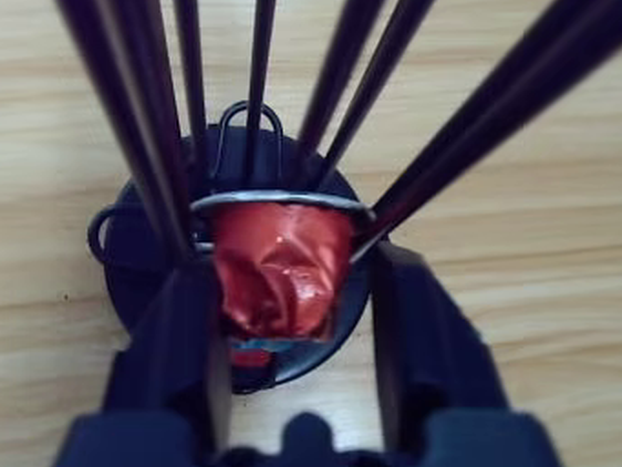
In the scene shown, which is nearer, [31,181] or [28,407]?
[28,407]

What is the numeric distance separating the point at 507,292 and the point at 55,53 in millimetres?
225

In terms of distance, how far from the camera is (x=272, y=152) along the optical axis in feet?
0.75

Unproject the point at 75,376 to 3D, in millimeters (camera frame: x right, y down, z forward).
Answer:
(-93, 57, 209)

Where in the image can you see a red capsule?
[279,274]

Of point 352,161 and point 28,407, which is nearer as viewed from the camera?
point 28,407

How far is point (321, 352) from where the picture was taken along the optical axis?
21.7 cm

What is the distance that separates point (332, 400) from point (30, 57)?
195mm

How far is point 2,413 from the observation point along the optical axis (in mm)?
201

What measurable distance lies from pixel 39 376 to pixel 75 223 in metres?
0.06

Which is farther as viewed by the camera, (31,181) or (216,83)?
(216,83)

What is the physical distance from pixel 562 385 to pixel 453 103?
0.14m

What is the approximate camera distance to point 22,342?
20.9 cm

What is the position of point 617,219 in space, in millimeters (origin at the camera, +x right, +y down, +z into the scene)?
(147, -6, 264)

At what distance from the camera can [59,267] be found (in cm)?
21.8

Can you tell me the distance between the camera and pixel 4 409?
202mm

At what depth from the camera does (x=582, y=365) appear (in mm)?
243

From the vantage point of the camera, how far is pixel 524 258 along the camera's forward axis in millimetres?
252
